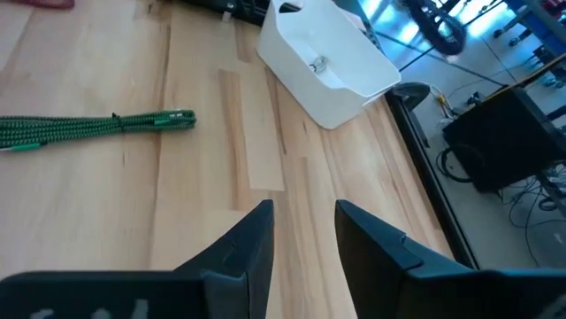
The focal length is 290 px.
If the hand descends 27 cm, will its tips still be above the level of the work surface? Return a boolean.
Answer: False.
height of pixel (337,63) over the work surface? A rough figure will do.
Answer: 2 cm.
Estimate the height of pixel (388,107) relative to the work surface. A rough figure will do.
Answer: 0 cm.
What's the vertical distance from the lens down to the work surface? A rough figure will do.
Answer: 26 cm.
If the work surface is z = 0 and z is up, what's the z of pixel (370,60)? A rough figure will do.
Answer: 6 cm.
